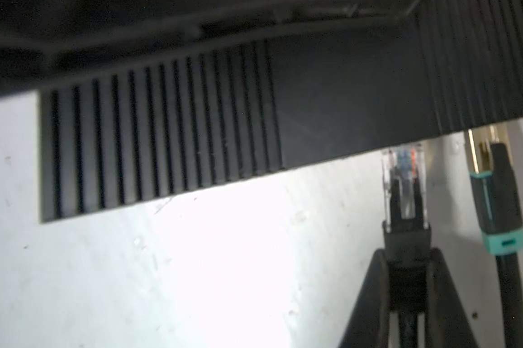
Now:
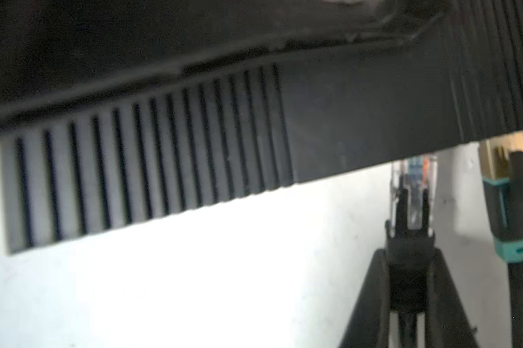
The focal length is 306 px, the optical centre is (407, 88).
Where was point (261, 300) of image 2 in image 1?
[258, 292]
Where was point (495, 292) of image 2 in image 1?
[491, 274]
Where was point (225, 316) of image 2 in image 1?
[224, 310]
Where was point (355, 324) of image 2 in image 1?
on the gripper
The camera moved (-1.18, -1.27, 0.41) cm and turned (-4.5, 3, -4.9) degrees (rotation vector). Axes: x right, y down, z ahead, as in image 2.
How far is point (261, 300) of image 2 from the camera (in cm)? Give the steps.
In image 1: (258, 292)
Lens distortion: small, but non-square pixels can throw off triangulation
Depth by eye ≈ 9.3 cm
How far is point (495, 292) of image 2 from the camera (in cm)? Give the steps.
In image 1: (491, 274)
Lens distortion: small, but non-square pixels can throw off triangulation
Depth by eye ≈ 10.2 cm
